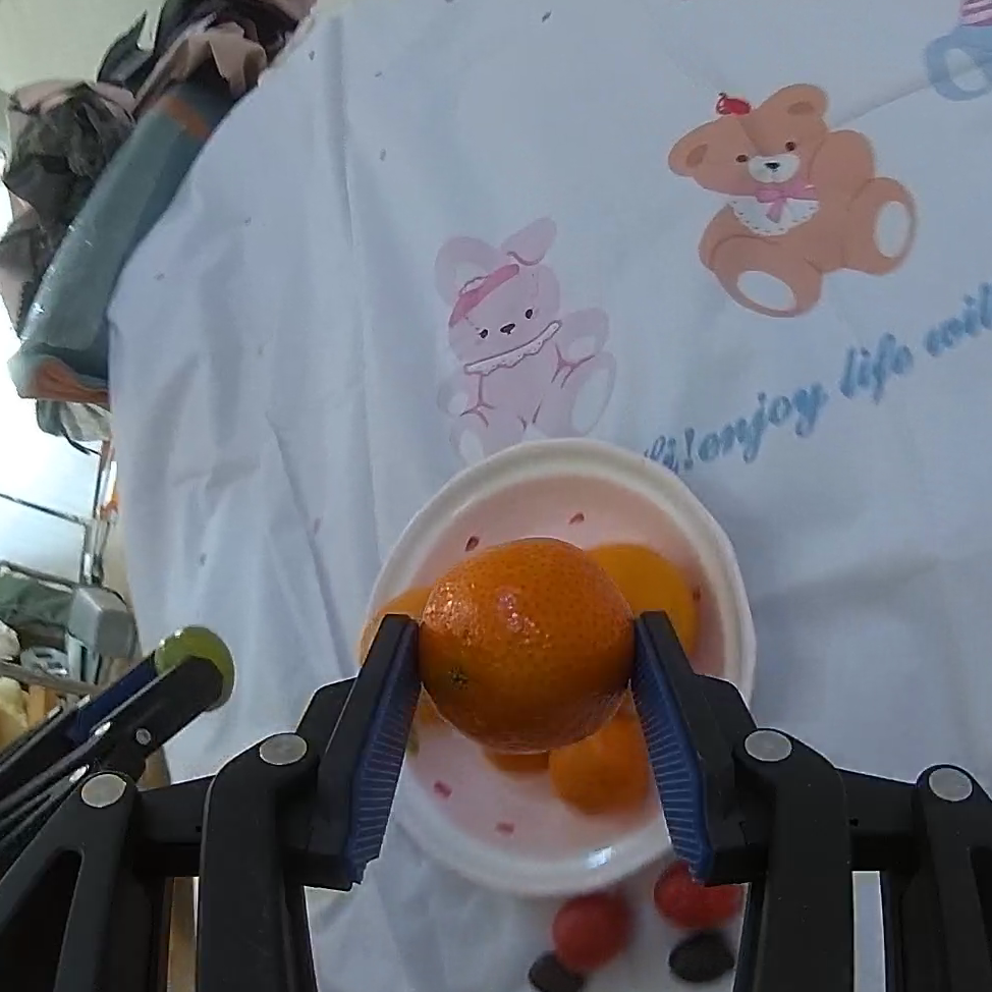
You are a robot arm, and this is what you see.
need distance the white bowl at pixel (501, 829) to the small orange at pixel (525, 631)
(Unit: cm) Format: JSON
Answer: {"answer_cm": 19}
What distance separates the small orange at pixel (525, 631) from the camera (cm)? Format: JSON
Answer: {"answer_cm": 11}
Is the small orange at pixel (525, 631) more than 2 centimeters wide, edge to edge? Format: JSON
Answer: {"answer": true}
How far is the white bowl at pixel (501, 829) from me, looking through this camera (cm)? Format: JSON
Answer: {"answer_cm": 25}
